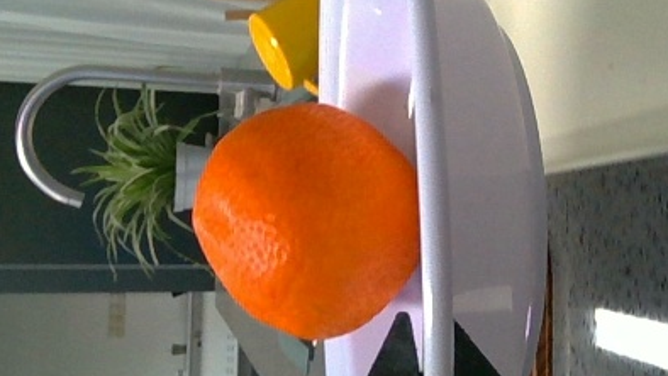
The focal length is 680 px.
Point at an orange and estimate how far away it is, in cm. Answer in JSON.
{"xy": [306, 197], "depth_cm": 14.5}
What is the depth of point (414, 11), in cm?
8.1
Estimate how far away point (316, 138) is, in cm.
15.4
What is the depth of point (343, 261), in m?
0.144
